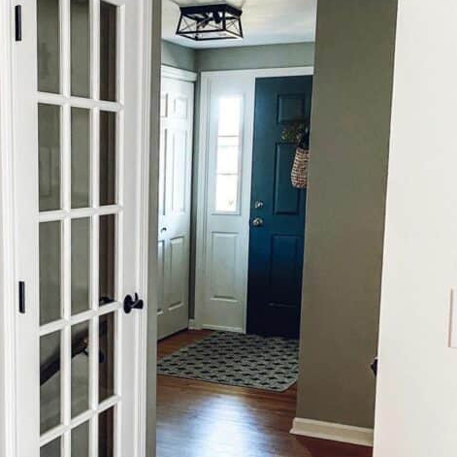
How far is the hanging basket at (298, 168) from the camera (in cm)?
608.2
